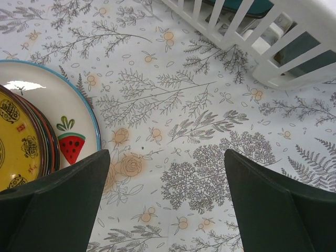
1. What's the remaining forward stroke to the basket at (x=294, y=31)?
Around 75 mm to go.
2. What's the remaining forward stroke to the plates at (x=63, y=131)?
Around 70 mm to go.
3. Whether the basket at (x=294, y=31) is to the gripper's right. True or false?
True
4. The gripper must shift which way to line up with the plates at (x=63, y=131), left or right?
It's left for the plates at (x=63, y=131).
